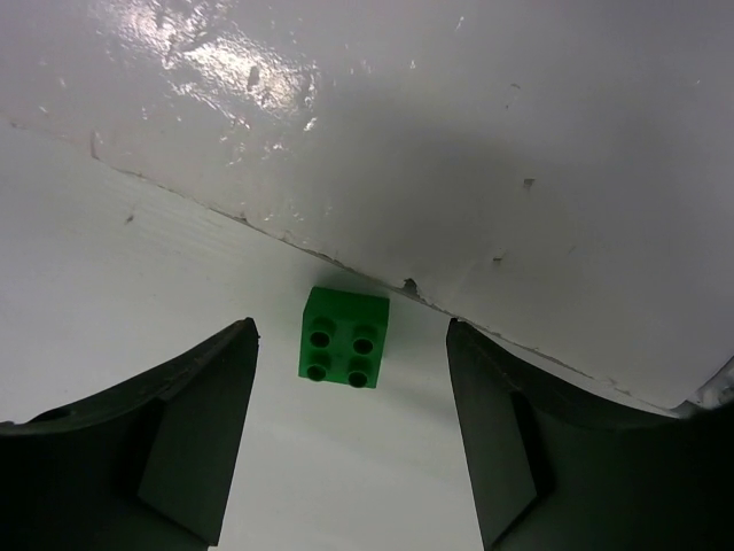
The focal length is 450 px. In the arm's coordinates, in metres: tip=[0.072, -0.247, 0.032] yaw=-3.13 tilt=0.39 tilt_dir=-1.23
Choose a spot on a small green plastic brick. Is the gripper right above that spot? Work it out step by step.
Small green plastic brick: at (345, 324)
Going straight down, the gripper lands at: (358, 304)
Offset right in the image ≈ -0.003 m
Offset up in the image ≈ -0.004 m
Image right, in the arm's axes = (cos(yaw), sin(yaw)) = (cos(-3.13), sin(-3.13)) = (-1.000, -0.012)
Image up, in the arm's axes = (-sin(yaw), cos(yaw)) = (0.012, -1.000)
Move = offset right · image right + offset up · image up = -0.003 · (-1.000, -0.012) + (-0.004) · (0.012, -1.000) = (0.003, 0.004) m
Target = tip + move = (0.072, -0.247) + (0.003, 0.004) = (0.075, -0.243) m
Distance to move = √(0.003² + 0.004²) = 0.005 m
Lined up (within 0.02 m)? 0.005 < 0.02, so yes
